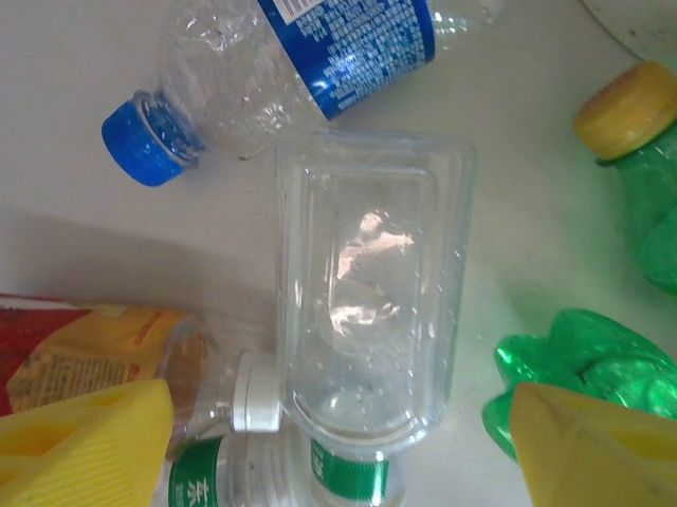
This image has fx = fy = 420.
Scanning the photo from left to right, which object comes up first: the blue Pocari Sweat bottle at (250, 68) or the yellow-capped green bottle at (626, 124)? the blue Pocari Sweat bottle
A vertical line sweeps across the photo from left to right. Which does it reach last, the blue Pocari Sweat bottle at (250, 68) or the yellow-capped green bottle at (626, 124)? the yellow-capped green bottle
